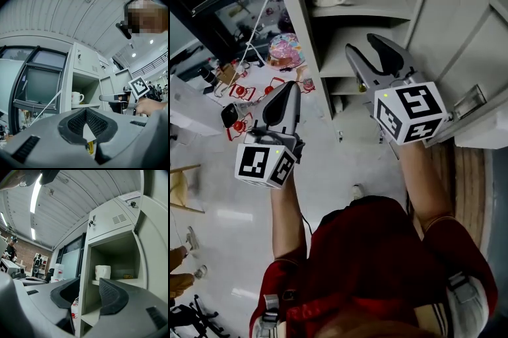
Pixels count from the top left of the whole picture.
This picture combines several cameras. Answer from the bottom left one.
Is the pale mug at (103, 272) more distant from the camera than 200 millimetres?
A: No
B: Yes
B: Yes
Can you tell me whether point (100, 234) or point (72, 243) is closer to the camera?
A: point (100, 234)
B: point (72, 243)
A: point (100, 234)
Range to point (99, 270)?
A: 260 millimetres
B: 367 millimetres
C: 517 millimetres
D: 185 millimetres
A: 260 millimetres
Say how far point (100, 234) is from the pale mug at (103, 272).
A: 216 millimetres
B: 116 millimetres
A: 216 millimetres
